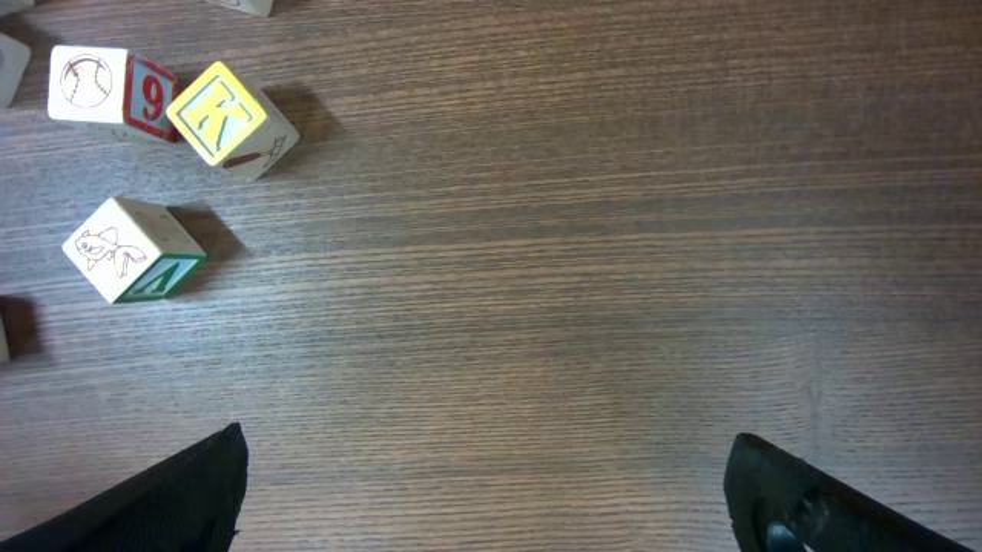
Relative to my gripper, is the neighbour cube near x=111, y=91 on the left or the right?

left

How much more forward travel do the fingers need to be level with the neighbour cube near x=111, y=91 (cm)? A rough figure will do. Digits only.

13

From the hand camera, give the neighbour cube near x=111, y=91's vertical offset from the gripper centerline. Use cm. A rough figure will do. Digits only. Positive means down.

-6

